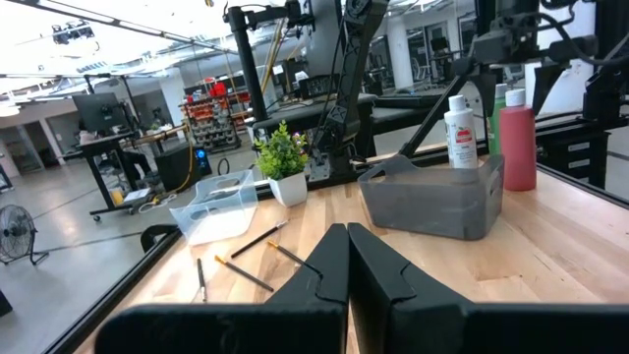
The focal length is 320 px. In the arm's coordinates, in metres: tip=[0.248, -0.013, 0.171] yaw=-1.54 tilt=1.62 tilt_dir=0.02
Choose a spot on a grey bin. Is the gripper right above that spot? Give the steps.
Grey bin: at (442, 202)
Where the gripper would land: below the picture
Error right in the picture ≈ 0.133 m
Error up in the picture ≈ 0.312 m
Picture right, in the arm's axes = (cos(yaw), sin(yaw)) = (cos(-1.54), sin(-1.54)) = (0.031, -1.000)
Picture up, in the arm's axes = (-sin(yaw), cos(yaw)) = (1.000, 0.031)
Move = error right × picture right + error up × picture up = 0.133 × (0.031, -1.000) + 0.312 × (1.000, 0.031) = (0.316, -0.123) m
Target = tip + move = (0.248, -0.013) + (0.316, -0.123) = (0.564, -0.136) m
Length of the move = √(0.316² + (-0.123)²) = 0.339 m
Lined up (within 0.02 m)? 0.339 ≥ 0.02, so no
